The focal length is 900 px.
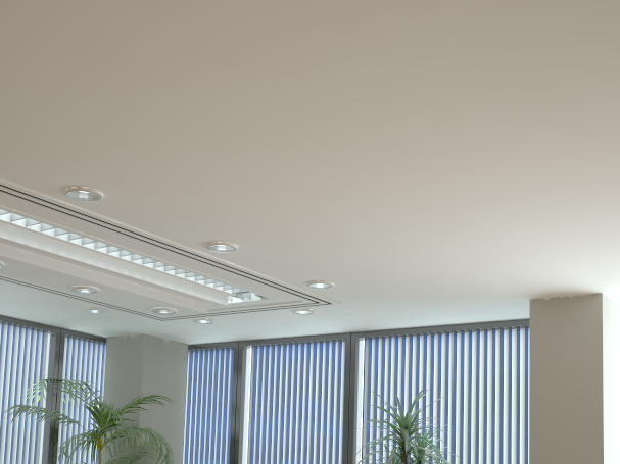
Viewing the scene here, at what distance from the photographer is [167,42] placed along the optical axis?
3605 mm

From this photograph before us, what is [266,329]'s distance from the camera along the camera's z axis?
9.75 m

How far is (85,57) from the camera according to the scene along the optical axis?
373 centimetres

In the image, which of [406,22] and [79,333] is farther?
[79,333]

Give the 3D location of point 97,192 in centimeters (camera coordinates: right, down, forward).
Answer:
(-125, -23, 532)

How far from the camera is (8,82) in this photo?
156 inches

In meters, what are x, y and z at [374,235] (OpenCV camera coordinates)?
(0.42, 0.03, 6.10)

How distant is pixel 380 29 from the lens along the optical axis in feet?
11.5

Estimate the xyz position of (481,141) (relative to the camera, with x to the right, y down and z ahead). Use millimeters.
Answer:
(818, -423, 4512)

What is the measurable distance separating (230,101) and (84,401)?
6.23m

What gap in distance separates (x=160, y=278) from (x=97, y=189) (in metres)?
2.10

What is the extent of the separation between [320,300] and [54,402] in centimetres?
361

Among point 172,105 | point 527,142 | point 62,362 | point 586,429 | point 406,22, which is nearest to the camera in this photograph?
point 406,22

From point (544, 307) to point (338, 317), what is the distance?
6.76 feet

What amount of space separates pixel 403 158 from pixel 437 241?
1.57 metres

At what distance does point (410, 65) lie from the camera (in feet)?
12.4

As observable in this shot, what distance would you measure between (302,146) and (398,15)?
130 centimetres

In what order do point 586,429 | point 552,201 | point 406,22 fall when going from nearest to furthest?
point 406,22, point 552,201, point 586,429

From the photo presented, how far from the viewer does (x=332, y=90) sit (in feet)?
13.1

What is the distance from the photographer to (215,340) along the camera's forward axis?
10521 mm

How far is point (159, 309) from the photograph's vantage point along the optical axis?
7735 millimetres

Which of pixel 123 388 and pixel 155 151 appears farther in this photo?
pixel 123 388

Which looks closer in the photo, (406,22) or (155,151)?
(406,22)
